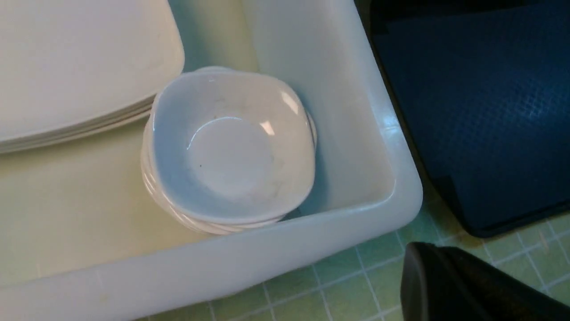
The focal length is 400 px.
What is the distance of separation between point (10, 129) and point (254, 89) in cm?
19.1

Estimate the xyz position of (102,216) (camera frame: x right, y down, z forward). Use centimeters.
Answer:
(-15.4, 4.2, 33.8)

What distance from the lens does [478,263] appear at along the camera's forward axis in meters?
0.104

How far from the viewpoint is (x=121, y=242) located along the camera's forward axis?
0.334 m

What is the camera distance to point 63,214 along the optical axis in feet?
1.084

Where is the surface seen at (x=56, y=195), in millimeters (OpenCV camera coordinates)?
(-190, 25, 334)

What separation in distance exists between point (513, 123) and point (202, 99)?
1.275ft

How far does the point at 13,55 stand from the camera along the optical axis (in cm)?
33.2

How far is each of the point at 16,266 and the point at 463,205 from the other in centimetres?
41.0

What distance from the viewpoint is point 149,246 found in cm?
33.9

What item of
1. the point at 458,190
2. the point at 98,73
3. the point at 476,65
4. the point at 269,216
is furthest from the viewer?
the point at 476,65

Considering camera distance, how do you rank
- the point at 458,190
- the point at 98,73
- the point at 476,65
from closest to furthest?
1. the point at 98,73
2. the point at 458,190
3. the point at 476,65

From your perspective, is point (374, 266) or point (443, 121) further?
point (443, 121)

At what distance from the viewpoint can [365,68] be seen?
283 mm

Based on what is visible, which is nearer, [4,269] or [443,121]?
[4,269]

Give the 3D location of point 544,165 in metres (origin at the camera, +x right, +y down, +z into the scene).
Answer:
(0.312, 0.000, 0.489)

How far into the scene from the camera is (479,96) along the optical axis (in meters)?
0.502

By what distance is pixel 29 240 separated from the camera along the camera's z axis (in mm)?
317

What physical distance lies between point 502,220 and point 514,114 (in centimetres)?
14.8

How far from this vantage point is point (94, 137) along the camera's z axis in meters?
0.357

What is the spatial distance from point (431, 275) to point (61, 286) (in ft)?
0.537

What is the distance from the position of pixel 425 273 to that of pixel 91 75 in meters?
0.334

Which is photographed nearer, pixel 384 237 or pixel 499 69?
pixel 384 237
